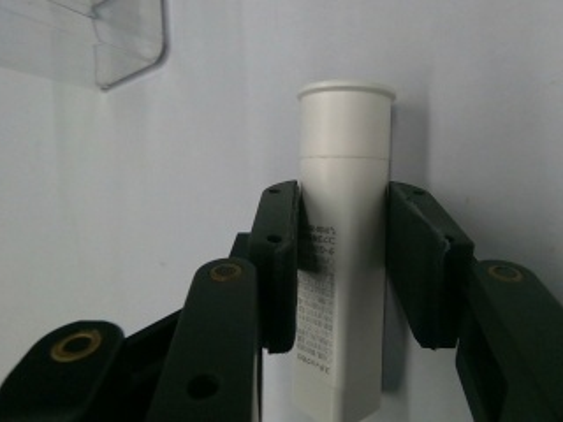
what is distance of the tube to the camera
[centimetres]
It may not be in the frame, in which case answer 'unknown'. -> around 9.2 cm
